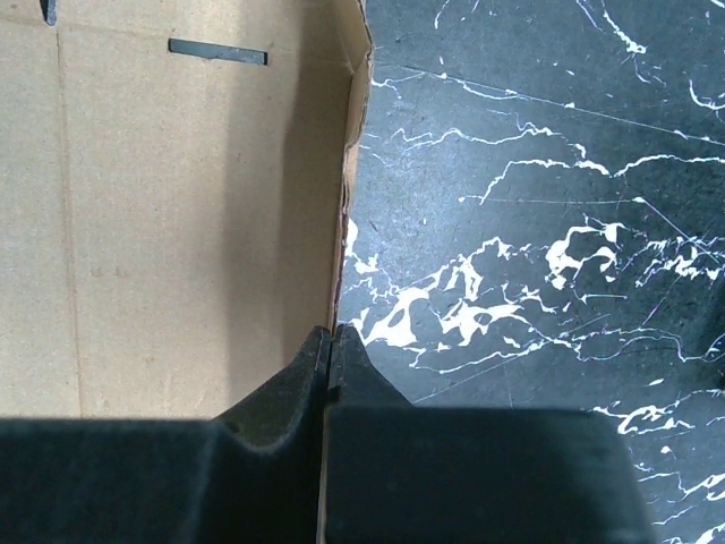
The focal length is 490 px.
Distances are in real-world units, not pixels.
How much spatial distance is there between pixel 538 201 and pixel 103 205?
6.63 inches

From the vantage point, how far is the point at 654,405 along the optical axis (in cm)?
28.7

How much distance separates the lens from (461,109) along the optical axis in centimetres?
18.5

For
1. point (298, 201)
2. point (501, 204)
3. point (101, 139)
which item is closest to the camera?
point (101, 139)

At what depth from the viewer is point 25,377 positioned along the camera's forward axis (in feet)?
0.550

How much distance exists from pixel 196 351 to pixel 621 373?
0.222 meters

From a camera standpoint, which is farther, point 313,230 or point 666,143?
point 666,143

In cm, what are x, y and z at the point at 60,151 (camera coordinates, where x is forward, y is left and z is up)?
(14.8, 9.2, 3.7)

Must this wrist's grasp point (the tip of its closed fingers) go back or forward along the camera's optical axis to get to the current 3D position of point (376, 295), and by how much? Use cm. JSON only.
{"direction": "forward", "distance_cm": 5.2}

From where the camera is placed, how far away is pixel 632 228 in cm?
23.4

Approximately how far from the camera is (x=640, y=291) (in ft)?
0.823

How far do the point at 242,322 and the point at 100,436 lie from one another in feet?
0.518

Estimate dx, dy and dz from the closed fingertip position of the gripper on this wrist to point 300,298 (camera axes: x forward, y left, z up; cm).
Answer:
(4.1, 1.5, 0.9)

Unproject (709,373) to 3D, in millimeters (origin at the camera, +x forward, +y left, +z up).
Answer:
(294, -209, -61)

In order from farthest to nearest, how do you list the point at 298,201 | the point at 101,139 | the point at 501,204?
the point at 501,204 → the point at 298,201 → the point at 101,139

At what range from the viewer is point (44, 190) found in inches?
5.91

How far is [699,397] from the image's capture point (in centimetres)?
29.9

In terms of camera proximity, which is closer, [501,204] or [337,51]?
[337,51]

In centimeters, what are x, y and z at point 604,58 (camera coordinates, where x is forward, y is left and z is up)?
(19.8, -9.7, 8.6)

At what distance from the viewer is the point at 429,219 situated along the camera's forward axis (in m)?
0.197

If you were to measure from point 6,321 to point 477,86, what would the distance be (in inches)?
7.24

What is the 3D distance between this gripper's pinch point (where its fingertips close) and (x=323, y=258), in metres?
0.045

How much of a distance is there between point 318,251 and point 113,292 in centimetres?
7.3

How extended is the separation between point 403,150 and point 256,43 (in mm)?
63

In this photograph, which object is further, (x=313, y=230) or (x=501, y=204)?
(x=501, y=204)

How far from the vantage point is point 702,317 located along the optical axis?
27.3 cm

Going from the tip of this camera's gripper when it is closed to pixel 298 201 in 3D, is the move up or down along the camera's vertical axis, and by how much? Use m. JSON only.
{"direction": "up", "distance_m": 0.045}
